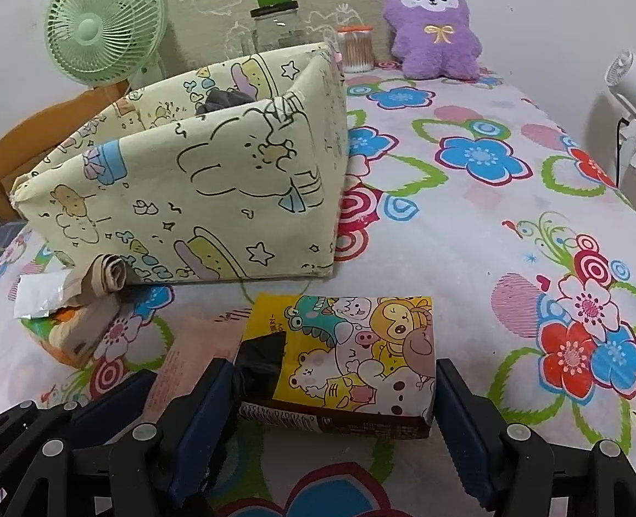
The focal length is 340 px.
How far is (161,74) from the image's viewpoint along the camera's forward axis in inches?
19.39

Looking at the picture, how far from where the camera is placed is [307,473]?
0.367 feet

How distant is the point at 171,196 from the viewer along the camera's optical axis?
14.9 centimetres

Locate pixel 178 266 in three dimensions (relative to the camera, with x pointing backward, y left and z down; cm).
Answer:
(-18.2, 8.0, 0.4)

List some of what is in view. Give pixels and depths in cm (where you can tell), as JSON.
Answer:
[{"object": "cotton swab jar", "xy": [356, 46], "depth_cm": 47.0}, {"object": "yellow cartoon tissue pack", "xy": [350, 356], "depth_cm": 11.0}, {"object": "purple plush", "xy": [436, 27], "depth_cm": 38.9}, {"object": "glass jar", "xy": [275, 27]}, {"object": "green fan", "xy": [106, 29], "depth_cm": 32.7}]

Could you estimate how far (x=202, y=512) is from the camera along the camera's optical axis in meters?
0.059

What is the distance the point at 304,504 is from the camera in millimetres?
103

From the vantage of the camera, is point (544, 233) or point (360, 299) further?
point (544, 233)

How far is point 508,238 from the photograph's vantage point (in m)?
0.180

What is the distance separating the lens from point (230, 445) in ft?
0.408

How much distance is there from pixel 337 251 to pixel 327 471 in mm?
121

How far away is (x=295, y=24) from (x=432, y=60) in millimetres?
207

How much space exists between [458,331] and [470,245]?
2.36 inches

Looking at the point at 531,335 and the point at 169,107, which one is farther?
the point at 169,107

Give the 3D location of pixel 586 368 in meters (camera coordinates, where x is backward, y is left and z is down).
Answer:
(-0.114, -0.124, 0.049)

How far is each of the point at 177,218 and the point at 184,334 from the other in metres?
0.059

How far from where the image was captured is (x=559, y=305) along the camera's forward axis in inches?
5.41

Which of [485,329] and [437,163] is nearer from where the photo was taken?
[485,329]
